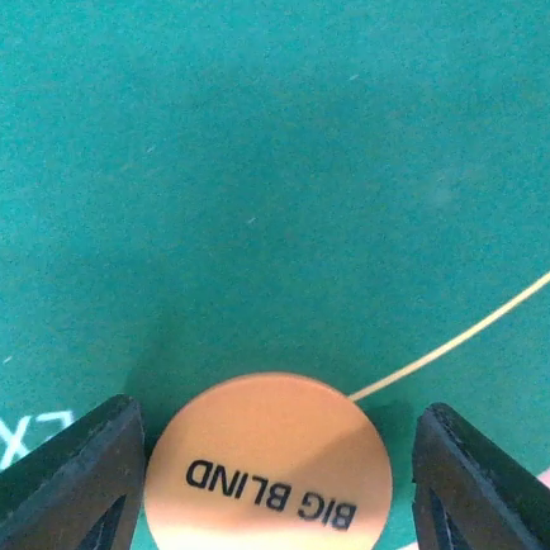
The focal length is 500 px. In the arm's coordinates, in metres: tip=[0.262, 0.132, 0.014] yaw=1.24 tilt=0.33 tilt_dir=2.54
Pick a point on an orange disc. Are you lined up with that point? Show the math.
Orange disc: at (269, 472)
Spot straight below the gripper: (284, 428)
Offset right in the picture ≈ -0.003 m
Offset up in the picture ≈ -0.007 m
Picture right, in the arm's axes = (cos(yaw), sin(yaw)) = (cos(1.24), sin(1.24)) = (0.325, 0.946)
Picture up, in the arm's axes = (-sin(yaw), cos(yaw)) = (-0.946, 0.325)
Move = offset right × picture right + offset up × picture up = -0.003 × (0.325, 0.946) + (-0.007) × (-0.946, 0.325) = (0.006, -0.005) m
Goal = tip + move = (0.262, 0.132) + (0.006, -0.005) = (0.268, 0.127) m
Distance to move = √(0.006² + (-0.005)²) = 0.008 m
Lined up (within 0.02 m)? 0.008 < 0.02, so yes
